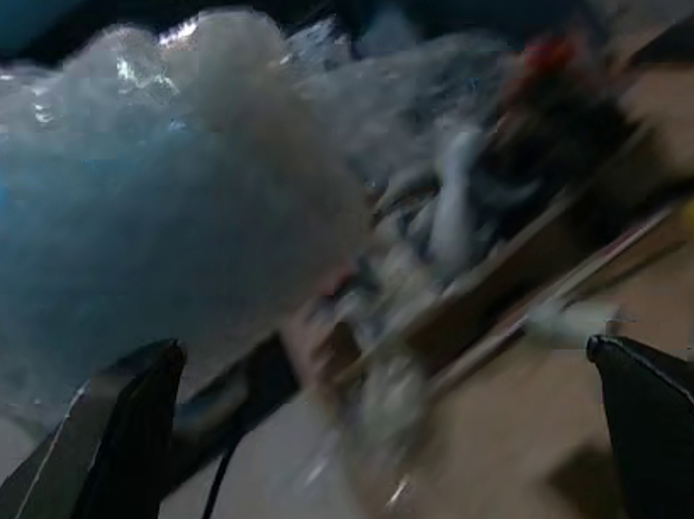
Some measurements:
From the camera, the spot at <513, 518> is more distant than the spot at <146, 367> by 0.234 m.
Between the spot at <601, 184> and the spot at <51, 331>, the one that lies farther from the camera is the spot at <601, 184>.
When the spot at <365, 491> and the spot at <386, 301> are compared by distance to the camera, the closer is the spot at <365, 491>.
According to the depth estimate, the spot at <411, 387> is 0.476 m from the camera.
